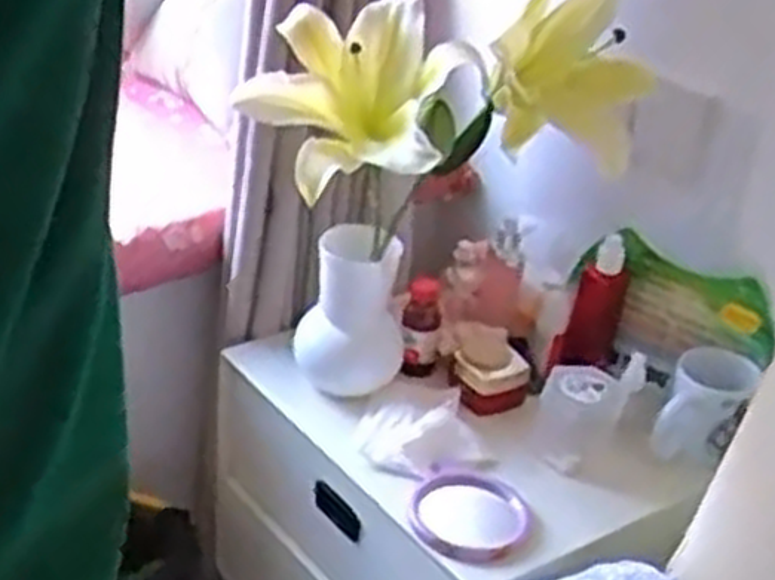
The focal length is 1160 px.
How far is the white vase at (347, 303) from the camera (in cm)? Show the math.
Edge pixels: (347, 223), (347, 399)
Physical span ≈ 18.0 cm
Apparent span = 399 − 223 = 176 px
Distance from the camera = focal length × physical span ÷ apparent span = 1160 × 18.0 ÷ 176 = 118.6 cm
